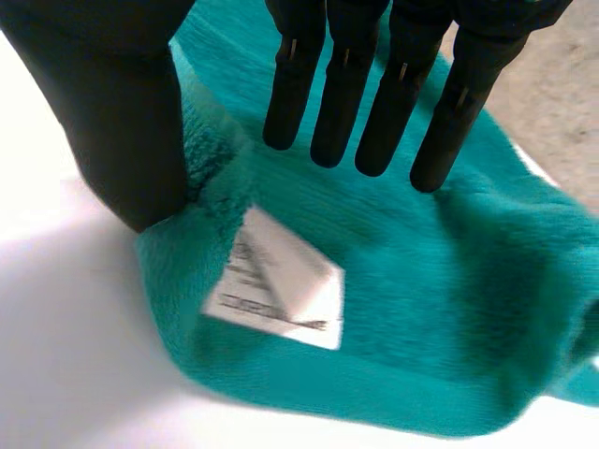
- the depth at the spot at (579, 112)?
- 59.0 cm
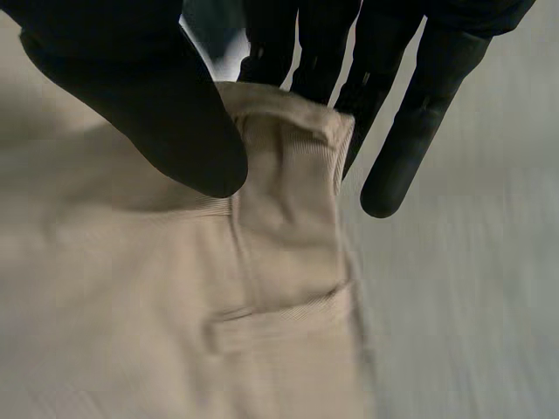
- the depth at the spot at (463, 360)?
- 54.1 cm
